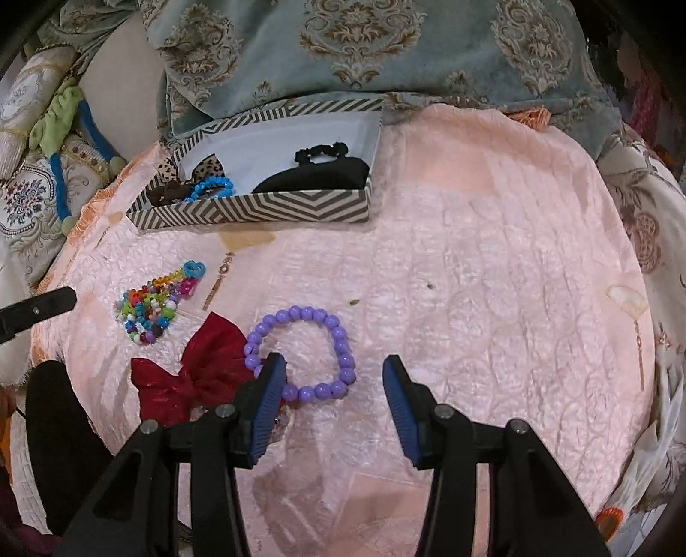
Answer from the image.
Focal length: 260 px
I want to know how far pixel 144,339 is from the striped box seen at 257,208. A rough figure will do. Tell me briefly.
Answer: Approximately 156 millimeters.
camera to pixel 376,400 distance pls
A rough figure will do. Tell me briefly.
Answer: About 134 millimeters.
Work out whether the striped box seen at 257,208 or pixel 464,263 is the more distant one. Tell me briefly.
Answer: Looks like the striped box seen at 257,208.
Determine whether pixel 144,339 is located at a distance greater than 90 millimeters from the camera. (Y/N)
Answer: Y
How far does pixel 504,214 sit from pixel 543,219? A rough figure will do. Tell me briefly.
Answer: The distance is about 46 millimeters.
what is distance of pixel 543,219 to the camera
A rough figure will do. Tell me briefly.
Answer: Maybe 182 millimeters.
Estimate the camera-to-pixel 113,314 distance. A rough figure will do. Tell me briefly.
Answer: About 214 millimeters.
